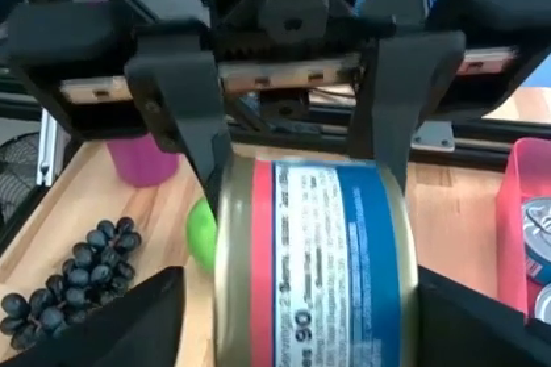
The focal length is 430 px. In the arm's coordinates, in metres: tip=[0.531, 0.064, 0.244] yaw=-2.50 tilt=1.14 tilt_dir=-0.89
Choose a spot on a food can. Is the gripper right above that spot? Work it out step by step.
Food can: at (317, 269)
Going straight down, the gripper lands at: (299, 287)
Offset right in the image ≈ 0.003 m
Offset up in the image ≈ -0.007 m, ignoring height (the point only appears above the landing spot because of the viewpoint)
Image right, in the arm's axes = (cos(yaw), sin(yaw)) = (cos(-2.50), sin(-2.50)) = (-0.801, -0.598)
Image up, in the arm's axes = (-sin(yaw), cos(yaw)) = (0.598, -0.801)
Move = offset right × image right + offset up × image up = 0.003 × (-0.801, -0.598) + (-0.007) × (0.598, -0.801) = (-0.007, 0.004) m
New position = tip + move = (0.531, 0.064) + (-0.007, 0.004) = (0.524, 0.068) m
Distance to move = √((-0.007)² + 0.004²) = 0.008 m
Lined up (within 0.02 m)? 0.008 < 0.02, so yes
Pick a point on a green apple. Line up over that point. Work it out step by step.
Green apple: at (200, 226)
Going straight down, the gripper lands at: (299, 287)
Offset right in the image ≈ -0.074 m
Offset up in the image ≈ 0.181 m
Image right, in the arm's axes = (cos(yaw), sin(yaw)) = (cos(-2.50), sin(-2.50)) = (-0.801, -0.598)
Image up, in the arm's axes = (-sin(yaw), cos(yaw)) = (0.598, -0.801)
Move = offset right × image right + offset up × image up = -0.074 × (-0.801, -0.598) + 0.181 × (0.598, -0.801) = (0.168, -0.101) m
New position = tip + move = (0.531, 0.064) + (0.168, -0.101) = (0.699, -0.037) m
Distance to move = √(0.168² + (-0.101)²) = 0.196 m
Lined up before moving (within 0.02 m)? 0.196 ≥ 0.02, so no
